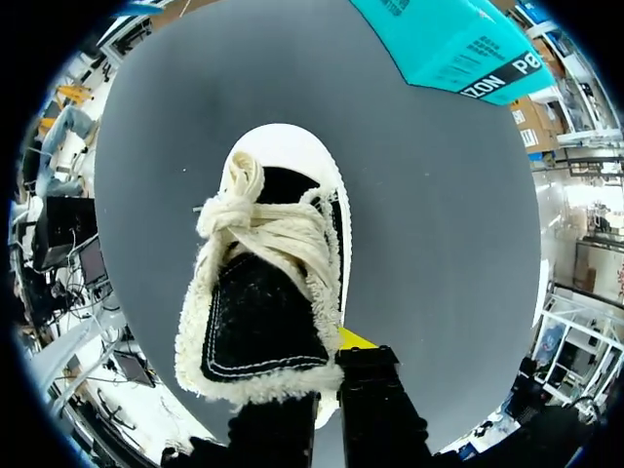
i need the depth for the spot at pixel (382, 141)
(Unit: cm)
17.6

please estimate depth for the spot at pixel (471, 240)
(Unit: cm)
20.5

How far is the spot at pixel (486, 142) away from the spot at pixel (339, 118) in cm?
22.1

